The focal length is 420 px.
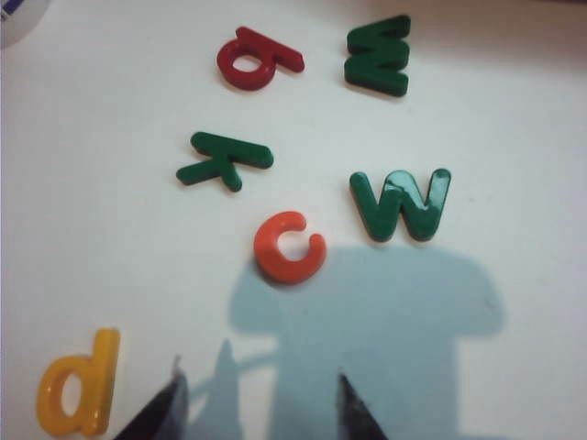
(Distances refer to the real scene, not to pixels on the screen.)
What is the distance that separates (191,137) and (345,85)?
0.204 feet

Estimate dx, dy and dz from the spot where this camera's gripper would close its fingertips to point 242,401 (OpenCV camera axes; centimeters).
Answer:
(-0.8, 1.9, 3.1)

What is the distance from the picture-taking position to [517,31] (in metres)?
0.155

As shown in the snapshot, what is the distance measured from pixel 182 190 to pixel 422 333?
0.316 ft

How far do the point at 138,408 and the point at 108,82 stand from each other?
0.129m

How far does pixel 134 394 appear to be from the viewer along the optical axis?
13.3 cm

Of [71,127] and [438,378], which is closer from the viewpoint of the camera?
[438,378]

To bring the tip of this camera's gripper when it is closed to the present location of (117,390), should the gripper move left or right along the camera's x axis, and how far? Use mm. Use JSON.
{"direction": "left", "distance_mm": 49}

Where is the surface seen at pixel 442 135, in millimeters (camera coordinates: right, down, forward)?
(50, -29, 146)

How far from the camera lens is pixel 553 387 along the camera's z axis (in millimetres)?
116

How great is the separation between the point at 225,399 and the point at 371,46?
0.132 metres

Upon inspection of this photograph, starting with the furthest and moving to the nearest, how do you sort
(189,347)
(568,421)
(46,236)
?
(46,236), (189,347), (568,421)

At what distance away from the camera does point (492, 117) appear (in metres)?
0.145

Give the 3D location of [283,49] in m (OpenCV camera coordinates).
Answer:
(-0.006, -0.066, 0.162)

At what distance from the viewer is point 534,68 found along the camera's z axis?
0.149 metres

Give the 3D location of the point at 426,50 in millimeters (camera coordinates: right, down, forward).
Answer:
(48, -63, 158)

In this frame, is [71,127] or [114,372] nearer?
[114,372]

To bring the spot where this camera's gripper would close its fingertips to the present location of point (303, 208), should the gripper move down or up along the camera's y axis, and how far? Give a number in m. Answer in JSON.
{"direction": "up", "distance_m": 0.041}

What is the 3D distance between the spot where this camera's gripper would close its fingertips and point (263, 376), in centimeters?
3.5

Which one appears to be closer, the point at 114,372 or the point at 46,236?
the point at 114,372

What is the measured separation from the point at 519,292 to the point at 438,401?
40mm

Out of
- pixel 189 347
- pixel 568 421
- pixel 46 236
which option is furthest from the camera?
pixel 46 236

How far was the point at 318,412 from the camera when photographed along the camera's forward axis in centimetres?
12.3

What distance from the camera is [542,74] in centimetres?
14.8

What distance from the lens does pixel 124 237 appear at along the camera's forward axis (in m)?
0.152

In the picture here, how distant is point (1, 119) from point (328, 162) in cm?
14.4

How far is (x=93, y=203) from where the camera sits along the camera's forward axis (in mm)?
158
